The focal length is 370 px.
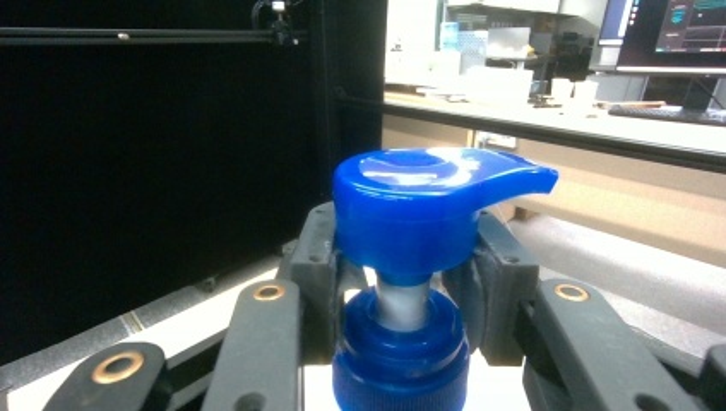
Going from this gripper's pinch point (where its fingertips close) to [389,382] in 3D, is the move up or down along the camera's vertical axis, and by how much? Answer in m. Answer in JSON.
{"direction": "down", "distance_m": 0.031}

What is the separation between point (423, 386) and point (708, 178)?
1.520 m

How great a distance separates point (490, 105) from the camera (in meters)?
1.569

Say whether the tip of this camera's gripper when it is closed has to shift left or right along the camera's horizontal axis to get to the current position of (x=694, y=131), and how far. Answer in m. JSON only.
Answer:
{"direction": "right", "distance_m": 0.997}

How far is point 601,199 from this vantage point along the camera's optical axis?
4.545 feet

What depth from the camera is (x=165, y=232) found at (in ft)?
4.184

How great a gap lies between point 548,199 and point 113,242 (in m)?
1.599

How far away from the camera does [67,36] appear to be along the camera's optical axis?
953 mm

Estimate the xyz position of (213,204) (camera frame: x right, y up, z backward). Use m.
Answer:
(-0.551, 0.002, -1.371)

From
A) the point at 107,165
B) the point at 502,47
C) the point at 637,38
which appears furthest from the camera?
the point at 502,47

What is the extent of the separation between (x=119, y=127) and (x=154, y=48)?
0.258 meters

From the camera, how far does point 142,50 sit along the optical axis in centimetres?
108.5

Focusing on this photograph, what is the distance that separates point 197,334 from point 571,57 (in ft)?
18.864

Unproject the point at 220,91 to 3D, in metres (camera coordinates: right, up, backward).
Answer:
(-0.487, 0.388, -1.268)

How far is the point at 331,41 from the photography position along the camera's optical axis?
140.5 centimetres

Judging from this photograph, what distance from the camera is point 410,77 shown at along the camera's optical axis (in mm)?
1987

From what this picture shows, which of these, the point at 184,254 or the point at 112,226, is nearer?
the point at 112,226

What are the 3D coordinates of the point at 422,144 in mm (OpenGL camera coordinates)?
(300, 305, -1880)

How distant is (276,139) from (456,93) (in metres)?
0.863

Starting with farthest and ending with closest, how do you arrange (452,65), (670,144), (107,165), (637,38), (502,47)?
(502,47) → (452,65) → (637,38) → (107,165) → (670,144)

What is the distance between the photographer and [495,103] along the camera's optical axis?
5.160 ft

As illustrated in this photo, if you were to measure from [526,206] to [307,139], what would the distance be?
0.981 m

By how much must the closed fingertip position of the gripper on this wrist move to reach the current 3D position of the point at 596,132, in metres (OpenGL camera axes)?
(0.600, 0.195, -0.848)

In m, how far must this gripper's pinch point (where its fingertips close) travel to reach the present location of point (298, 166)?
1.505

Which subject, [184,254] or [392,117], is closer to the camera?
[184,254]

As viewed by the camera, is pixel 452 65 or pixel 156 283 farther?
pixel 452 65

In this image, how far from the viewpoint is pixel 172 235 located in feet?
4.261
